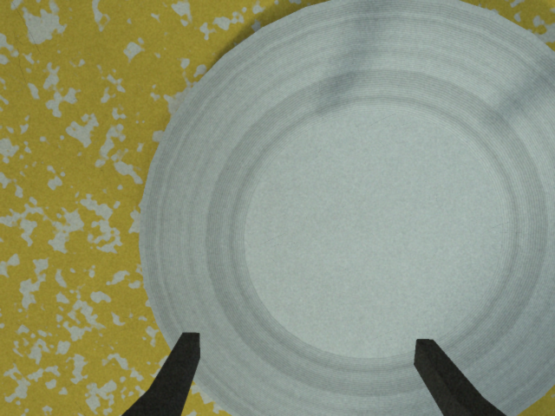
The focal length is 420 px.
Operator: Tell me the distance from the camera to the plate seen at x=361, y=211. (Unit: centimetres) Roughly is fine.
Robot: 22 cm
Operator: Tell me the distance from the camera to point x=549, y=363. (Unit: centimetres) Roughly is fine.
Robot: 22 cm
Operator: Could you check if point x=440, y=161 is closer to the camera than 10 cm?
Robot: no
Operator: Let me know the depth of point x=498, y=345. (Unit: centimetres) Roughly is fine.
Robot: 23 cm
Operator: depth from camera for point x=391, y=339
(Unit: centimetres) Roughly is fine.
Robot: 24 cm
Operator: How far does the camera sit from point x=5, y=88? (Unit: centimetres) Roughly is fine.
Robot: 22 cm
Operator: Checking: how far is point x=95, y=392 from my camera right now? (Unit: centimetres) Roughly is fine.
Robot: 25 cm
